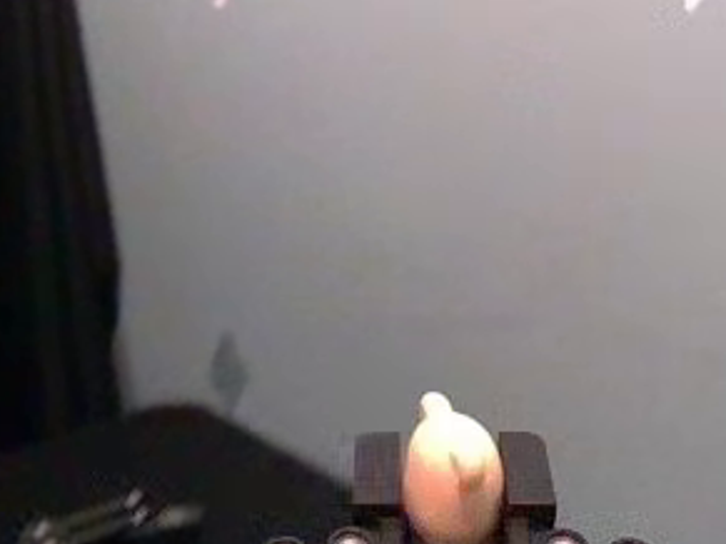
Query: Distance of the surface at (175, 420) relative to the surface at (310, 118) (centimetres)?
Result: 34.7
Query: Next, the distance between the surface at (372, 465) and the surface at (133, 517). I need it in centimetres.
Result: 33.6
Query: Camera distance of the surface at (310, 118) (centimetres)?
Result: 71.1
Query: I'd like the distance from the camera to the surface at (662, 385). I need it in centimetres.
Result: 52.1
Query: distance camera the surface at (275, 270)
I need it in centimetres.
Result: 79.5
